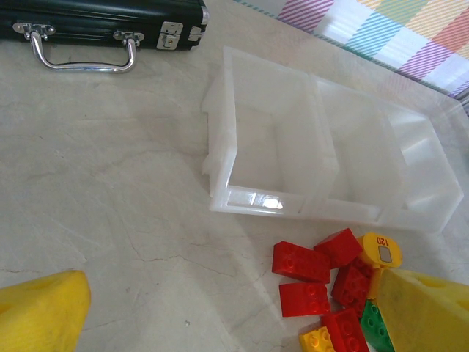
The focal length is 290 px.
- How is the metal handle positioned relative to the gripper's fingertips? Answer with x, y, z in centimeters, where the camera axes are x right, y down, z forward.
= -19.8, -17.4, 19.7
